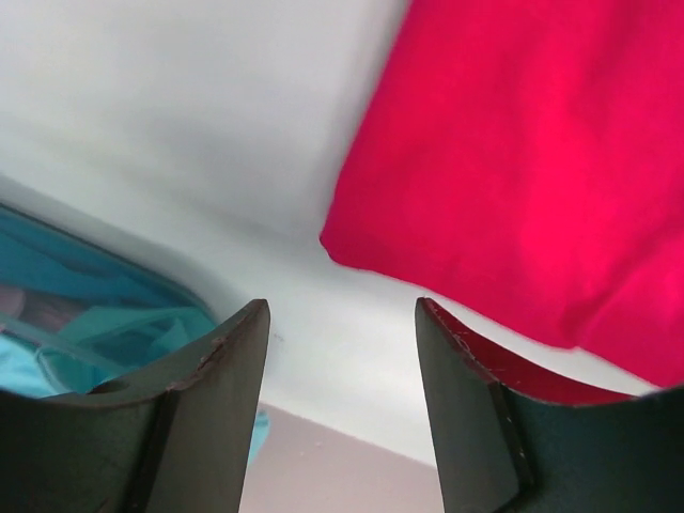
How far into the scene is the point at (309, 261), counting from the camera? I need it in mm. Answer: 221 millimetres
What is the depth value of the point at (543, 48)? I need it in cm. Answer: 12.4 centimetres
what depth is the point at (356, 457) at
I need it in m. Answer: 0.391 metres
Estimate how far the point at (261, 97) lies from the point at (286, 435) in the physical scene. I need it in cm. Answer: 32.7 centimetres
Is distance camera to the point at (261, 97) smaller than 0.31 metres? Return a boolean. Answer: true
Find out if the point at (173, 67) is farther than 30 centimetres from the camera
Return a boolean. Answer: false
